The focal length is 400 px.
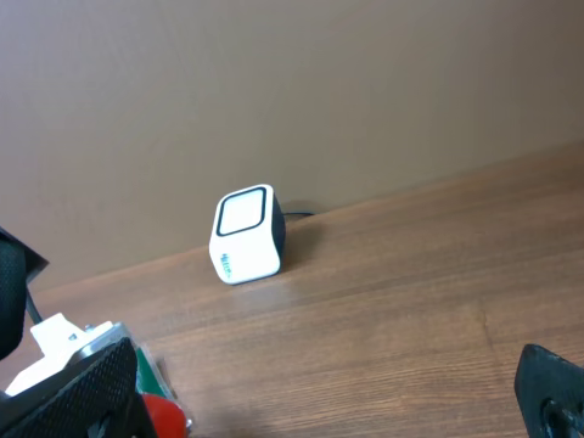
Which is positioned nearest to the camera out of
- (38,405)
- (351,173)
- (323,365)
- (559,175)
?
(38,405)

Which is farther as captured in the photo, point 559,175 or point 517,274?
point 559,175

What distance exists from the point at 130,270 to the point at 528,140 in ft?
2.25

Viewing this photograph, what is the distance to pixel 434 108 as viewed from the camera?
0.55 m

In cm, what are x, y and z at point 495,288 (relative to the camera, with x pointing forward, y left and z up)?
(35.1, -18.9, -6.5)

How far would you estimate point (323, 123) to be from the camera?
1.904ft

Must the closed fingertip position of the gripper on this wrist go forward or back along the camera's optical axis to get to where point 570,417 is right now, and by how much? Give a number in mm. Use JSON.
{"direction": "back", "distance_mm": 24}

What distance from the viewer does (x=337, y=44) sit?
0.53m

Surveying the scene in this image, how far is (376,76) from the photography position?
0.54 metres

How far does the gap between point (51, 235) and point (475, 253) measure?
701 mm

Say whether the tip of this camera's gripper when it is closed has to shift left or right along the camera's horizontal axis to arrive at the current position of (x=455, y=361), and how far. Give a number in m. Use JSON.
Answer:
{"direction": "right", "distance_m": 0.120}

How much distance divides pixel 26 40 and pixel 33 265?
49.1cm

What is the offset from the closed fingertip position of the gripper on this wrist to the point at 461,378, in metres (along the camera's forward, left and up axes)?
(0.190, -0.119, -0.085)

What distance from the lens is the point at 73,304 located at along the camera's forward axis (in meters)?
0.68

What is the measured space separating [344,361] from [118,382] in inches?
11.10

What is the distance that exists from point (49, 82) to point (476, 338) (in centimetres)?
65.6

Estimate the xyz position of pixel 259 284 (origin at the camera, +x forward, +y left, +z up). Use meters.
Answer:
(0.519, 0.041, -0.085)

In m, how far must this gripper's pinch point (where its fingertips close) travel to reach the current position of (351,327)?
0.30

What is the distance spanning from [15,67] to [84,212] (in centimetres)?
23.6

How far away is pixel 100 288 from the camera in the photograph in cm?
70.1

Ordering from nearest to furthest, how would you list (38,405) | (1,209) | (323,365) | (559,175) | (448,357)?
(38,405) → (448,357) → (323,365) → (559,175) → (1,209)

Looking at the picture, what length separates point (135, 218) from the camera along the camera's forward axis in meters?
0.70

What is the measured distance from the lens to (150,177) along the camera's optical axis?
0.66m

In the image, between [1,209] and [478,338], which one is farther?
[1,209]

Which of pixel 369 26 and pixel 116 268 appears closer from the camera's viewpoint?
pixel 369 26

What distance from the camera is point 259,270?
1.709ft

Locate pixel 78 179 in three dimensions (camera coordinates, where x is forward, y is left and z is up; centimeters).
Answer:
(67.5, 34.8, 6.5)
